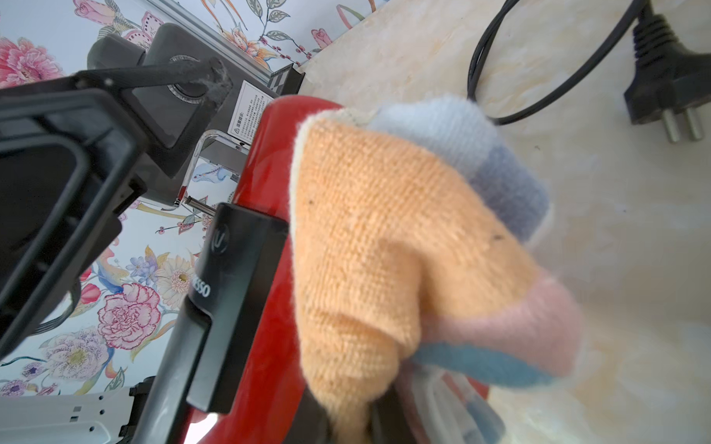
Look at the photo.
Taking the black strip near (240, 250) as the reference, the surface at (303, 72) is farther away by 54.1 cm.
Comparing the surface at (636, 62) with the surface at (576, 44), the object at greater depth is the surface at (576, 44).
The z-distance from the camera to the surface at (629, 278) is 16.6 cm.
The distance from the surface at (636, 62) to the black strip near (240, 250) is 25.2 cm.
The surface at (91, 301) is at a depth of 59.9 cm.
Of the surface at (112, 287) and the surface at (554, 81), the one farther from the camera is the surface at (112, 287).
